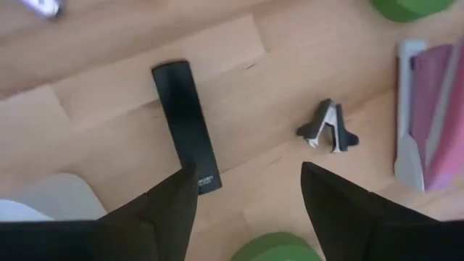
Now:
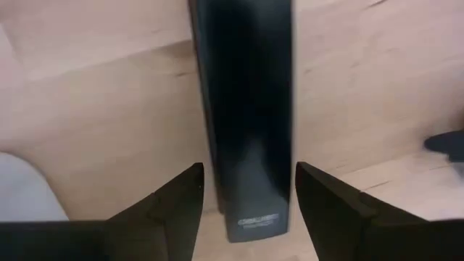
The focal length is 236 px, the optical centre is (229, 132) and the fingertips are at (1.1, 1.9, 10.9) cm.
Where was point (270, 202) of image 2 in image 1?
[208, 170]
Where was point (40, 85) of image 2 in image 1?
[83, 132]
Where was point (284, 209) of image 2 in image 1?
[216, 173]
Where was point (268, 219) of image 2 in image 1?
[208, 179]
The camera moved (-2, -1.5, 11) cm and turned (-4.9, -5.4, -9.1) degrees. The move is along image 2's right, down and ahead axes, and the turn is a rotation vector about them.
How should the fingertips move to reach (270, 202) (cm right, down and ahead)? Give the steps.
In image 1: (208, 170)
Lens distortion: small
Corrected for the turn = (208, 170) rotated by (4.9, 5.4, 9.1) degrees = (226, 147)
Disparity in y = 147 - 202 = -55 px
Pixels from centre = 147 - 132 = 15 px
Depth = (focal length · move down - pixels from centre · move ahead) / disparity = (236 · (-1.5) - 15 · 11) / (-55) = (-354 - 165) / (-55) = -519 / (-55) = 9.4 cm
Right of the camera = (x - centre x) · depth / focal length = (270 - 229) · 9.4 / 236 = 1.6 cm
Down from the camera = (y - centre y) · depth / focal length = (202 - 132) · 9.4 / 236 = 2.8 cm
From the fingertips = (right, down, depth) - fingertips = (1.6, 2.8, 9.4) - (1.1, 1.9, 10.9) = (0.5, 0.9, -1.5) cm
Between the fingers? yes
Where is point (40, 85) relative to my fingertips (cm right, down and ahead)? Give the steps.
In image 1: (83, 132)
Lens distortion: small
Corrected for the turn = (83, 132) rotated by (4.9, 5.4, 9.1) degrees = (114, 92)
Disparity in x = 114 - 40 = 74 px
Pixels from centre = 114 - 229 = -115 px
Depth = (focal length · move right - pixels from centre · move ahead) / disparity = (236 · (-2) - (-115) · 11) / 74 = (-472 - (-1265)) / 74 = 793 / 74 = 10.7 cm
Right of the camera = (x - centre x) · depth / focal length = (40 - 229) · 10.7 / 236 = -8.6 cm
Down from the camera = (y - centre y) · depth / focal length = (85 - 132) · 10.7 / 236 = -2.1 cm
From the fingertips = (right, down, depth) - fingertips = (-8.6, -2.1, 10.7) - (1.1, 1.9, 10.9) = (-9.7, -4.0, -0.2) cm
Between the fingers? no
